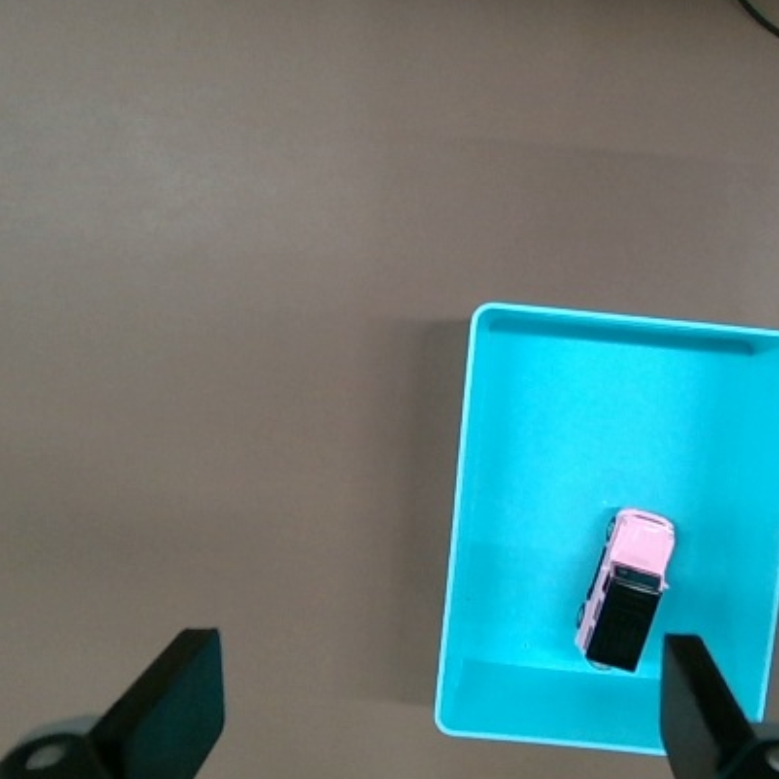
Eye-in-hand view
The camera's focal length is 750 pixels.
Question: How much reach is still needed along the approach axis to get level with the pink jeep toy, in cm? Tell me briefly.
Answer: Close to 40.7 centimetres.

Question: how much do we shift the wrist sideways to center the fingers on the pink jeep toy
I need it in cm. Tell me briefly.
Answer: Approximately 11.8 centimetres to the right.

